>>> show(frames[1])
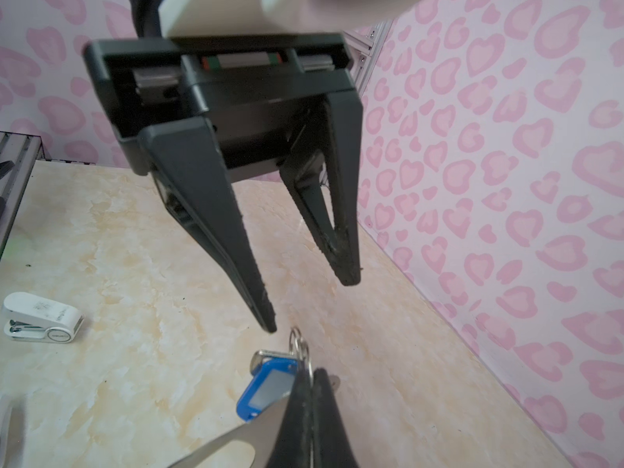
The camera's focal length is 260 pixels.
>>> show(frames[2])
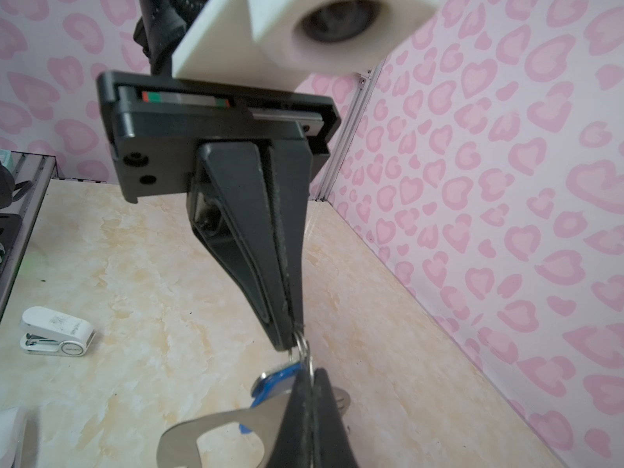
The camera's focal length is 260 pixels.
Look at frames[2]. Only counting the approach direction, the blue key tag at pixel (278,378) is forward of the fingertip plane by 1 cm.
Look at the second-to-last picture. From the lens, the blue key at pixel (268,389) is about 12 cm away.
